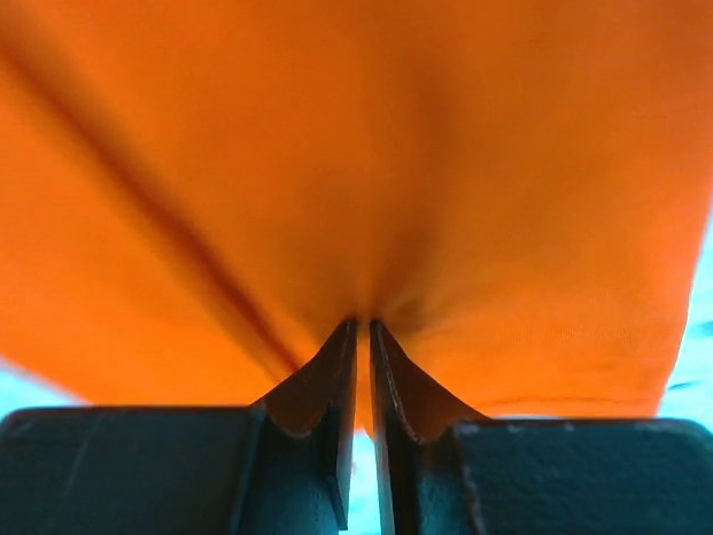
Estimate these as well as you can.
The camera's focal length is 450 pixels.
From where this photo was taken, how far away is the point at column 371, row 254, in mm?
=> Approximately 123mm.
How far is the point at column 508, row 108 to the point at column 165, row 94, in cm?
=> I get 7.1cm.
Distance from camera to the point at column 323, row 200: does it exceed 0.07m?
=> Yep
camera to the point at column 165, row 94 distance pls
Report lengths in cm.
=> About 9.5cm.
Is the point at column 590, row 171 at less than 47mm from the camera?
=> Nope
